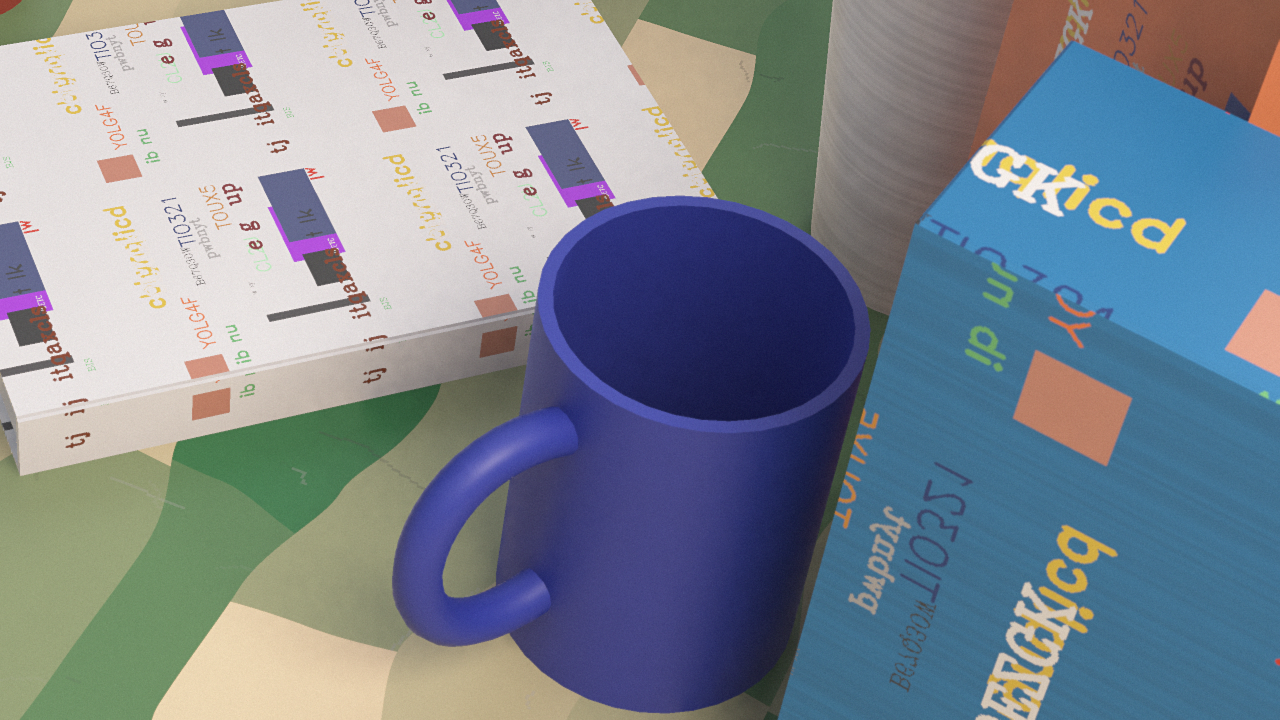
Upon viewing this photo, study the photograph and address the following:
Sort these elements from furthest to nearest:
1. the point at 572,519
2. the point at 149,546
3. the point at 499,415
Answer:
the point at 499,415, the point at 149,546, the point at 572,519

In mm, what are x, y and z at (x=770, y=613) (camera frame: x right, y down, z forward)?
(27, 52, 565)

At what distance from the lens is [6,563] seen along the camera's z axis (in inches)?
22.81

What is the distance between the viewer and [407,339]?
2.026 feet

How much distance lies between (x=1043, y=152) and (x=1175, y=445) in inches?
2.15

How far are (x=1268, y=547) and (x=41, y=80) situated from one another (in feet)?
1.13

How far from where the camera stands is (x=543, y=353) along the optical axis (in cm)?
52.9

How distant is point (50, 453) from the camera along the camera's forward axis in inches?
23.45

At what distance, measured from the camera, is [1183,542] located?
1.473 feet

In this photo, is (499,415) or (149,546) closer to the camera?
(149,546)

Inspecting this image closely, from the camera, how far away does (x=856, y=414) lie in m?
0.64

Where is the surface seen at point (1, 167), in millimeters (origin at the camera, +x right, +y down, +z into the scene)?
(-149, -45, 638)

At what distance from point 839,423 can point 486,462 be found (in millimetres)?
70

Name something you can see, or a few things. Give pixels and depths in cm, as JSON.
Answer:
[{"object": "book", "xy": [296, 207], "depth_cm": 64.1}]

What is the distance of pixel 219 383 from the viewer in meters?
0.60

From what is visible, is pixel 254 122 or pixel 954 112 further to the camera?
pixel 254 122

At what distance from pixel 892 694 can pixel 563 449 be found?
0.08 metres

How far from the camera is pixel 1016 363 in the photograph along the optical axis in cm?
44.6
